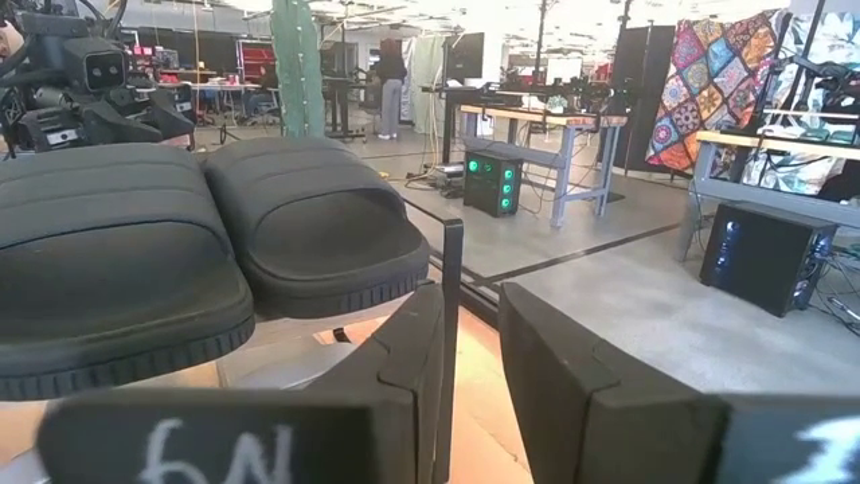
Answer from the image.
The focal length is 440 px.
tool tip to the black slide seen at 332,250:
4.0 in
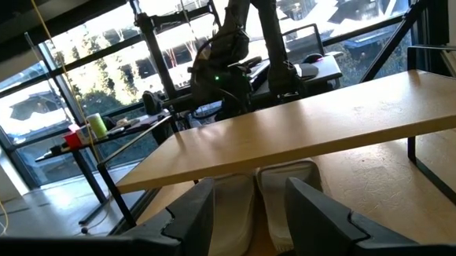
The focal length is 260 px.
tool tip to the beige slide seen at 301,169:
12.3 in
